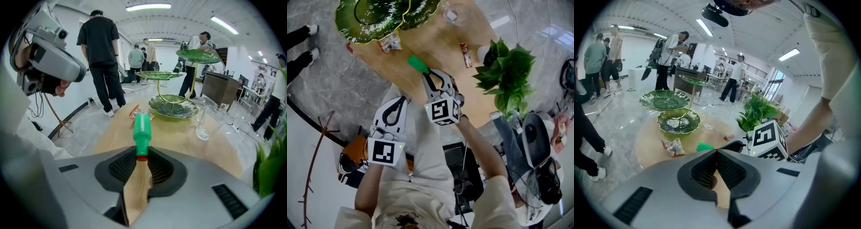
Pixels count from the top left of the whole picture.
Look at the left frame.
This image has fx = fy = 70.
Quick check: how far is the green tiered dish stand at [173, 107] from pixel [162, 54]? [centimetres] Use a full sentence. The estimated distance from pixel [162, 54] to the green tiered dish stand at [173, 107] is 514.9 centimetres.
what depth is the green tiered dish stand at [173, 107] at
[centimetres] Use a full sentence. The distance from the camera to the green tiered dish stand at [173, 107] comes out to 33.9 centimetres.
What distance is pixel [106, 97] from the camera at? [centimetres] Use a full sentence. From the lens, pixel [106, 97] is about 94.5 centimetres away.
